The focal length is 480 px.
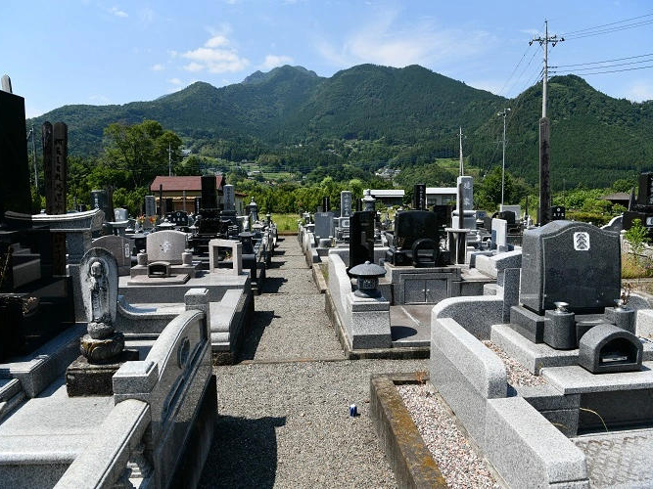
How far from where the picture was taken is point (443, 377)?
533 centimetres

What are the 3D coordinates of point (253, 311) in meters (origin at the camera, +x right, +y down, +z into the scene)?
(-1.66, 1.52, 10.85)

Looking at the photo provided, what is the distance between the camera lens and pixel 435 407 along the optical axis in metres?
5.27

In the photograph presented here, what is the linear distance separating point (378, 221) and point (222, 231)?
31.7ft

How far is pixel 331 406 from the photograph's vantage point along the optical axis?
20.1ft

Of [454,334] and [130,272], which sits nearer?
[454,334]

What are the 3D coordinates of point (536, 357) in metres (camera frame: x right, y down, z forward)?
(2.15, 1.16, 4.91)

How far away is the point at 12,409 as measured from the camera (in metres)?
4.15

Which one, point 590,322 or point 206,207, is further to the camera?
point 206,207

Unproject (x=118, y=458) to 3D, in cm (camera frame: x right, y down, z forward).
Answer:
(-118, 122, 274)

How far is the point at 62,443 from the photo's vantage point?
3.45m

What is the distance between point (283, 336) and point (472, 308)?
4319mm

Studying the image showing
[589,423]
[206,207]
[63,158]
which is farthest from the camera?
[206,207]

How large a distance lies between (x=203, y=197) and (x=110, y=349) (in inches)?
500

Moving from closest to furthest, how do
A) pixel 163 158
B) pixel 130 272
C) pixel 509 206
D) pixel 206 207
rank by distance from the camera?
pixel 130 272 → pixel 206 207 → pixel 509 206 → pixel 163 158

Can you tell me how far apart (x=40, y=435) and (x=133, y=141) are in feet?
232

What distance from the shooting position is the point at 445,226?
18.7 metres

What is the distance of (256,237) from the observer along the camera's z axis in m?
19.4

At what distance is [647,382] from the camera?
14.7ft

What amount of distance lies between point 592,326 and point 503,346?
3.31ft

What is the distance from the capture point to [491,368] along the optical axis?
4130 millimetres

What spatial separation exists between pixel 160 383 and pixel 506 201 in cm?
5077

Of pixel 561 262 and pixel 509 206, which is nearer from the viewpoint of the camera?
pixel 561 262
